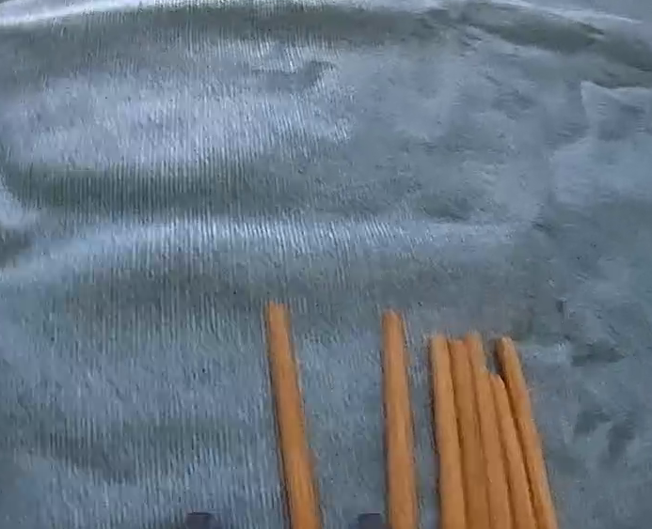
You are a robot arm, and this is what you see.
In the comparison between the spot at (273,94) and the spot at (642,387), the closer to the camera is the spot at (642,387).
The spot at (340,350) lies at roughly 14.5 centimetres from the camera.
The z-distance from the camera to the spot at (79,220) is 15.0 centimetres.
